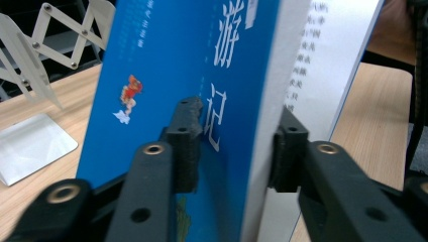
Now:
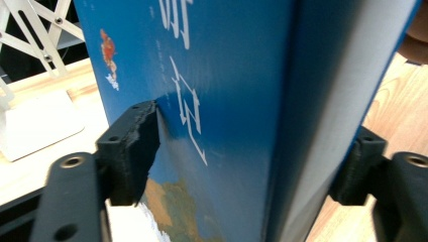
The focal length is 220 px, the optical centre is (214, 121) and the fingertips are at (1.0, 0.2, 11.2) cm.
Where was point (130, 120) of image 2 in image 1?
[187, 114]
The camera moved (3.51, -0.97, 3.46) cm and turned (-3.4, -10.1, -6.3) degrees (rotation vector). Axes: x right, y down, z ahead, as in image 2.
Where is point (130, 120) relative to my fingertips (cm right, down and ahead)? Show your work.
In image 1: (187, 114)
Lens distortion: small
Without the rotation = (187, 114) rotated by (3.4, 10.1, 6.3) degrees = (227, 100)
Parallax in x = 227 - 130 = 97 px
Pixels from centre = 227 - 214 = 13 px
Depth = (focal length * move right - pixels from centre * move ahead) / parallax = (220 * 3.51 - 13 * 3.46) / 97 = (772.2 - 44.98) / 97 = 727.22 / 97 = 7.5 cm
Right of the camera = (x - centre x) * depth / focal length = (130 - 214) * 7.5 / 220 = -2.9 cm
Down from the camera = (y - centre y) * depth / focal length = (120 - 121) * 7.5 / 220 = 0.0 cm
From the fingertips = (right, down, depth) - fingertips = (-2.9, 0.0, 7.5) - (1.0, 0.2, 11.2) = (-3.9, -0.2, -3.7) cm
Between the fingers? maybe
